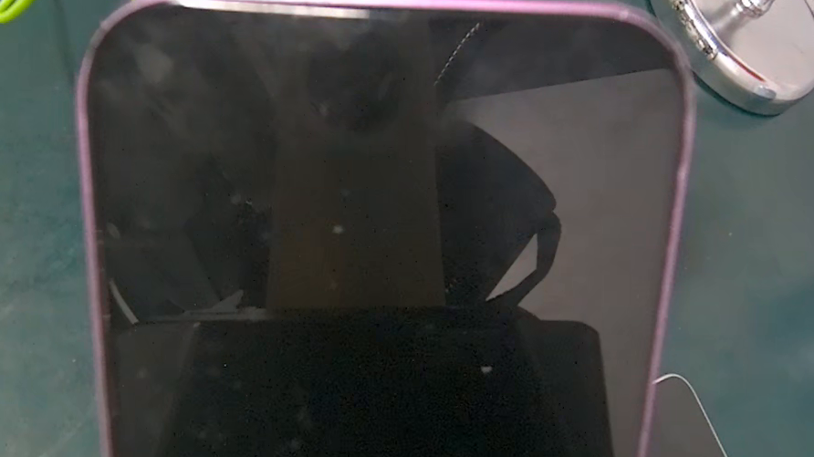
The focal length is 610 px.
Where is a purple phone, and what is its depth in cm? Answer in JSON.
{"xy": [384, 183], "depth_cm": 7.8}
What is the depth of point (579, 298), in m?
0.083
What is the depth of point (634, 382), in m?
0.089
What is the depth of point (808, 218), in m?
0.424
